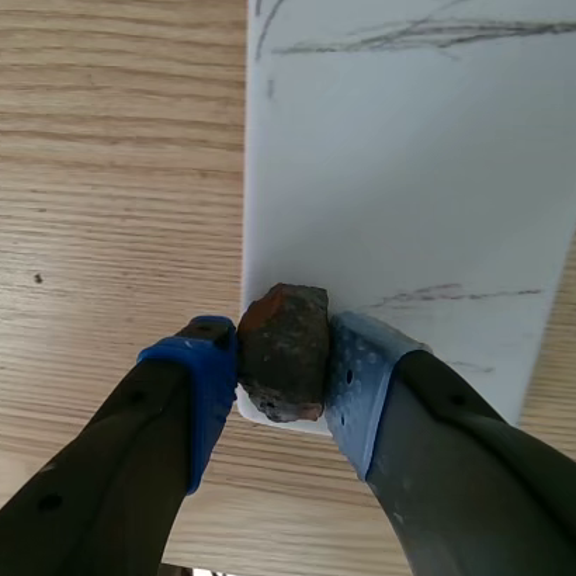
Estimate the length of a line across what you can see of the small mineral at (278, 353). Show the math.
Actual size ≈ 2.1 cm
Opposite edges: (238, 353), (329, 353)
Apparent size = 329 - 238 = 91 px
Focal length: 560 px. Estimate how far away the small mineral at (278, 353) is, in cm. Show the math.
Depth = focal length × actual size / apparent size = 560 × 2.1 / 91 = 12.9 cm
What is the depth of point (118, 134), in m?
0.117
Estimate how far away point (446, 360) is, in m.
0.110
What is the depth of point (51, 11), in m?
0.109
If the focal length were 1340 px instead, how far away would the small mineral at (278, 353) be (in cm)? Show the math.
Depth = focal length × actual size / apparent size = 1340 × 2.1 / 91 = 30.9 cm
